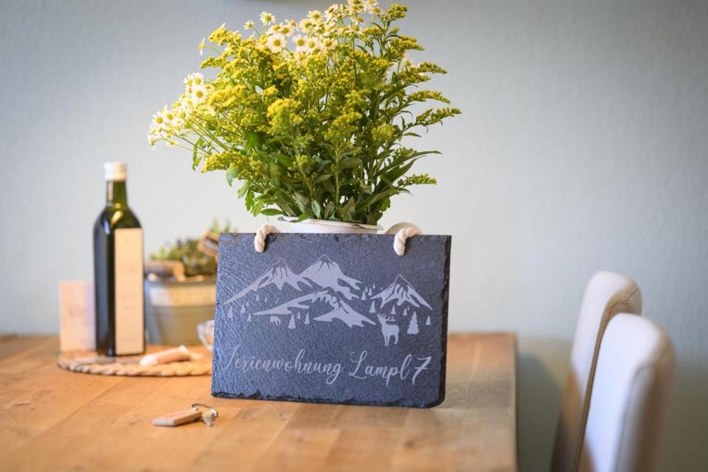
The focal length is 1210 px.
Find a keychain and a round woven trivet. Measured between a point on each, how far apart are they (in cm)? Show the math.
Keychain: pixel (188, 416), depth ~ 148.6 cm
Round woven trivet: pixel (137, 367), depth ~ 180.5 cm
Difference across the image ~ 12.2 cm
Depth difference = 180.5 - 148.6 = 31.9 cm
Distance = sqrt(difference across the image**2 + depth difference**2) = sqrt(12.2**2 + 31.9**2) = 34.2 cm
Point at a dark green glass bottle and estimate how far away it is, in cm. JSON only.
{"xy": [117, 271], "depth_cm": 189.0}
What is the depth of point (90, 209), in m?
2.261
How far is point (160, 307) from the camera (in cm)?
199.8
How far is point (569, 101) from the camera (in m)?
2.114
